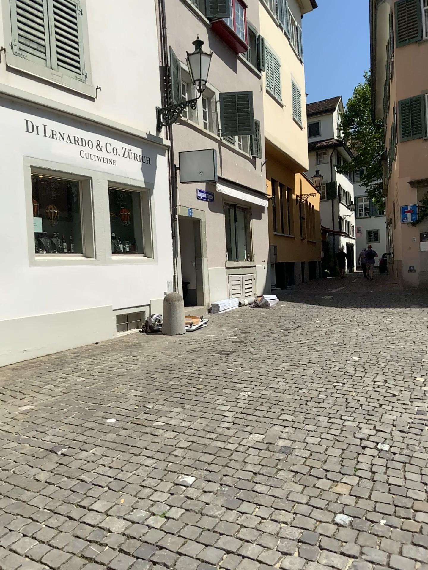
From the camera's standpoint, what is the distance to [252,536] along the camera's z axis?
235 cm

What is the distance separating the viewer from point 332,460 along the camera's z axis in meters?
3.12

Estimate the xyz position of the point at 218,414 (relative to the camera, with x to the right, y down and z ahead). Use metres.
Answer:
(0.03, 1.13, 4.10)

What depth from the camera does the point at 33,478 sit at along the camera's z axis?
9.80 feet

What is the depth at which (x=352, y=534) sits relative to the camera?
2.36 metres

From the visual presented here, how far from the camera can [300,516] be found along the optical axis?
250 centimetres

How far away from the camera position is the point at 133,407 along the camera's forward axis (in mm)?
4367

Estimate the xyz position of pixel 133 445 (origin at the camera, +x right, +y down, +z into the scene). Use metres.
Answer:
(-0.59, 1.18, 3.45)

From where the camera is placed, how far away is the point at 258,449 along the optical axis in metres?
3.32

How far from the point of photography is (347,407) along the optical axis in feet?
13.6

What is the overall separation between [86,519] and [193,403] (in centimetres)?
199

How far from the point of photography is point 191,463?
10.3ft

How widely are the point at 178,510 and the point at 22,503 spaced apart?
2.98 feet

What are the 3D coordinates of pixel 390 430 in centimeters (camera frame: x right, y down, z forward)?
(134, 112, 363)
